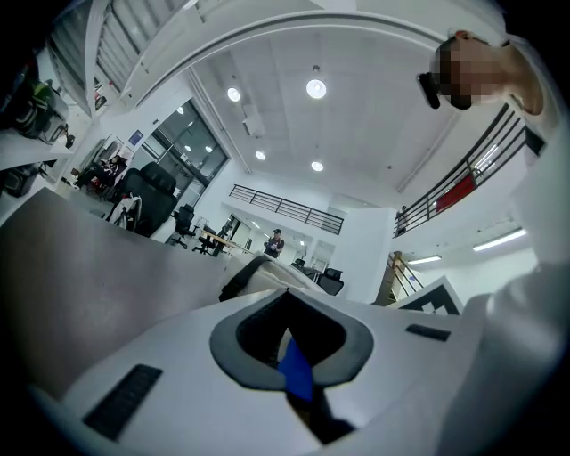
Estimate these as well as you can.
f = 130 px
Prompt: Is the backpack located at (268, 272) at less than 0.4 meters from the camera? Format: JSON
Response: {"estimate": true}

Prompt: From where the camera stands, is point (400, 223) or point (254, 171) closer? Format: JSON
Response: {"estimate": "point (400, 223)"}

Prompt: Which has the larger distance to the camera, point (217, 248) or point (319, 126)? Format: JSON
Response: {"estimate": "point (319, 126)"}

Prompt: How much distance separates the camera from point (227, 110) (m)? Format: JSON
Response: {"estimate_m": 4.31}

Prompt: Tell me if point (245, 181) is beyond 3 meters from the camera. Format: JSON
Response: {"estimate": true}

